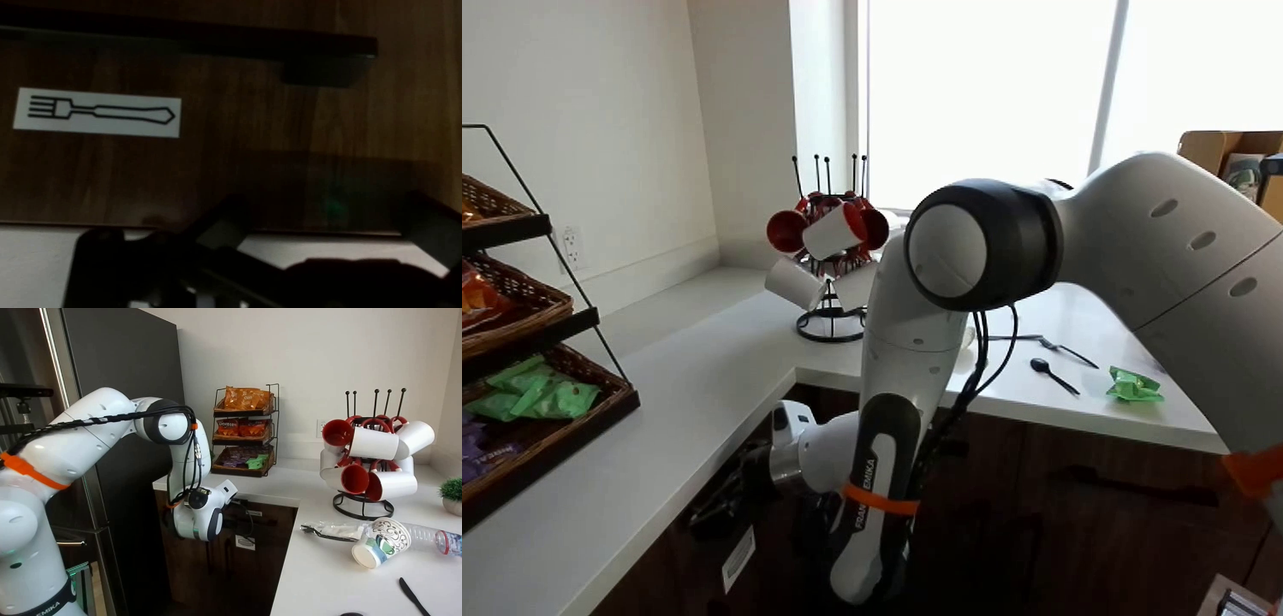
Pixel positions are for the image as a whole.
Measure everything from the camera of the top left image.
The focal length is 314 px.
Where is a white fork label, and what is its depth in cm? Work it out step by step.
Pixel: (97, 112)
Opposite edges: (15, 108), (180, 117)
Apparent span = √((180 - 15)² + (117 - 108)²) = 165 px
Physical span ≈ 7.3 cm
Depth = focal length · physical span / apparent span = 314 · 7.3 / 165 = 13.9 cm
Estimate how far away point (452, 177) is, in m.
0.153
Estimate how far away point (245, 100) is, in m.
0.150
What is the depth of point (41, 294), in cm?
14.0
